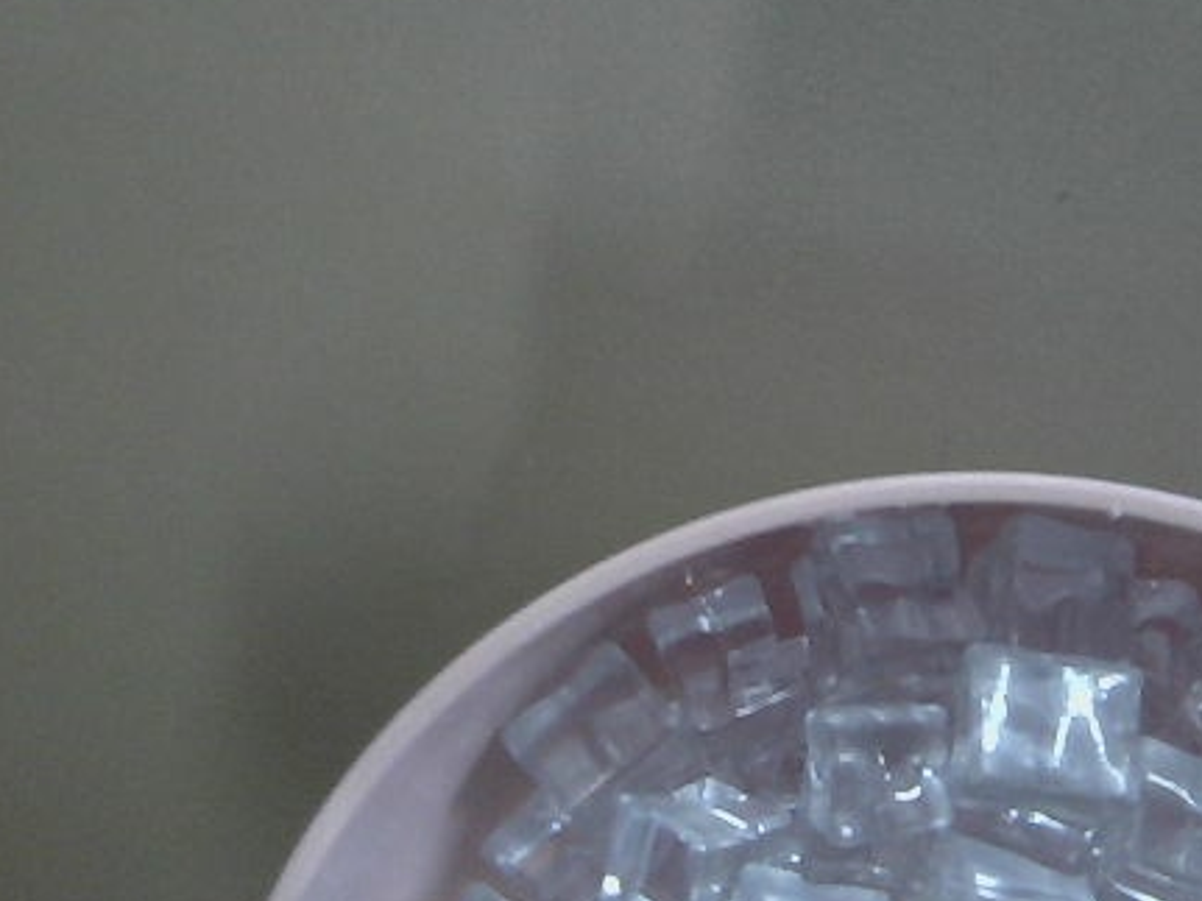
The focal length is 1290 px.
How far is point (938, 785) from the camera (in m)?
0.189
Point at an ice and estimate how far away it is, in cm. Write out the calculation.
Pixel: (879, 757)
Opposite edges: (877, 704), (877, 841)
Size in the image = 841 - 704 = 137 px
Real size: about 2.2 cm
Depth = focal length * real size / size in the image = 1290 * 2.2 / 137 = 20.7 cm
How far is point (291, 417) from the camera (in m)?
0.262
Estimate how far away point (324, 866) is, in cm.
16.5
